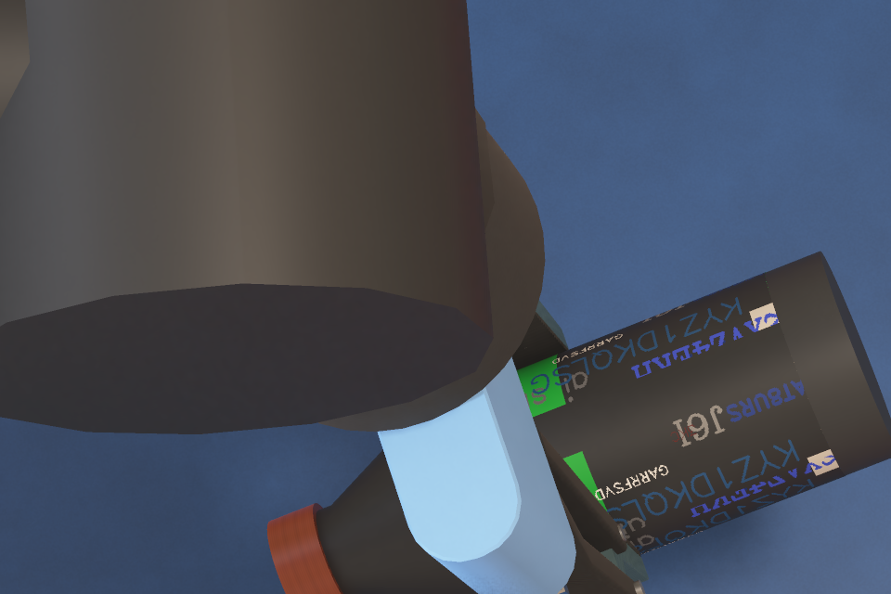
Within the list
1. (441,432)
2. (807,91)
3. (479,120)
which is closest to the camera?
(479,120)

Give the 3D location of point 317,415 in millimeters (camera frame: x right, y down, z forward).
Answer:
(-24, 22, 720)

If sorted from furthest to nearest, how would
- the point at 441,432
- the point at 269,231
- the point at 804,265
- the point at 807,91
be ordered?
the point at 807,91 → the point at 804,265 → the point at 441,432 → the point at 269,231

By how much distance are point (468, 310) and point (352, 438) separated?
20.73 inches

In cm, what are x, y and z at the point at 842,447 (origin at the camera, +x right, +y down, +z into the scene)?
(10.0, 3.8, 95.1)

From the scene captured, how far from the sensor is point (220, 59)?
644 millimetres

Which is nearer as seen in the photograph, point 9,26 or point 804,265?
point 9,26

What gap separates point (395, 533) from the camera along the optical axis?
96.6 cm

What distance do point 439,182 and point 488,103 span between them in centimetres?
55.5

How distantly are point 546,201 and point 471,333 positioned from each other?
1.749 ft

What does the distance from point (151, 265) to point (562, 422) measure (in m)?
0.331

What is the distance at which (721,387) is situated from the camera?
94.6 centimetres

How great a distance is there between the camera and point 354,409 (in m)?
0.718

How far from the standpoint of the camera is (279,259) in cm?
63.7

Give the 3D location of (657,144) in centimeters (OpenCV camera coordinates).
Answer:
(6.8, -4.9, 120.7)

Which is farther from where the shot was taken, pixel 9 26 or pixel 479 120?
pixel 479 120

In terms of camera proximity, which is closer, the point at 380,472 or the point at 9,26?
the point at 9,26

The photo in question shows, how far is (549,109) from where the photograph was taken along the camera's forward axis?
121.3 cm

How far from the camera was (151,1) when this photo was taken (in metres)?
0.648

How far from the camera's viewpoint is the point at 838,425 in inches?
37.25

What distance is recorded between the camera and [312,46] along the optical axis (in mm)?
651

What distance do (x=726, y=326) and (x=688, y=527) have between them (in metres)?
0.053

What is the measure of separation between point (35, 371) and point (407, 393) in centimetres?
7.4
